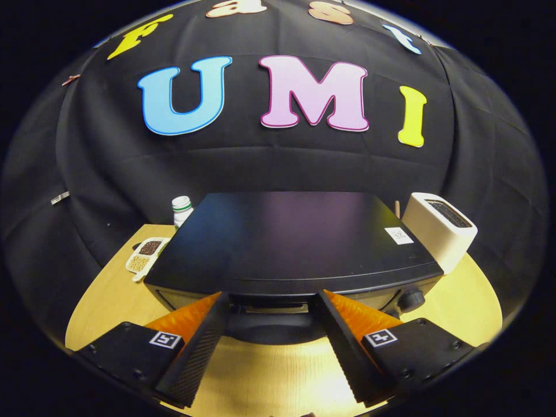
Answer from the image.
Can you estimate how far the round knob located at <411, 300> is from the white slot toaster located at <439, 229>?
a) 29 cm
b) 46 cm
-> a) 29 cm
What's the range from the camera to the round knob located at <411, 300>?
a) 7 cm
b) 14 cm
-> b) 14 cm
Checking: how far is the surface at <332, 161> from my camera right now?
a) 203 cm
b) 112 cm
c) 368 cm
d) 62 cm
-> d) 62 cm
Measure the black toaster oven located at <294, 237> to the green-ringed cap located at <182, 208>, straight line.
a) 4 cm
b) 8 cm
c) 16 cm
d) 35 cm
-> d) 35 cm
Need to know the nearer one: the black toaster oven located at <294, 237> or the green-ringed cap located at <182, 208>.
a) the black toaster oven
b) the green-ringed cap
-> a) the black toaster oven
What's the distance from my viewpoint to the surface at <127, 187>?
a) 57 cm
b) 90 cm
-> a) 57 cm
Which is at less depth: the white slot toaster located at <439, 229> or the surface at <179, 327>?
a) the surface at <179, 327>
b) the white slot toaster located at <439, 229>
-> a) the surface at <179, 327>
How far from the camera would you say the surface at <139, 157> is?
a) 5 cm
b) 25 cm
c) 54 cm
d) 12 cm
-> c) 54 cm
